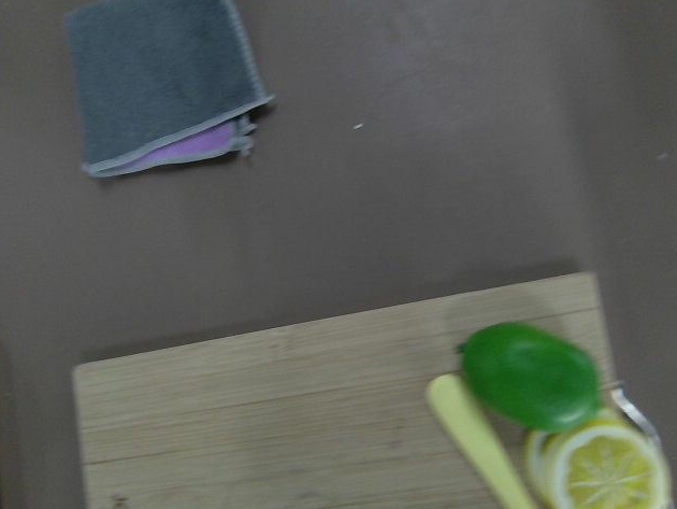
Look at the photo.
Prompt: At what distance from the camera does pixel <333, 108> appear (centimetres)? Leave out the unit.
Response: 32.6

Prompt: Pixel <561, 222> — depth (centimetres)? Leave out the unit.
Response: 29.9

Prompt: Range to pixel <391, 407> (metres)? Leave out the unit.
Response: 0.294

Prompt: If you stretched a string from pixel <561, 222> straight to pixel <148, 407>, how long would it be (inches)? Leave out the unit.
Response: 11.1

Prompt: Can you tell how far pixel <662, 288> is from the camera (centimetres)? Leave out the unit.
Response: 28.9

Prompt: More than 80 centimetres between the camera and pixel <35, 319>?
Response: nope

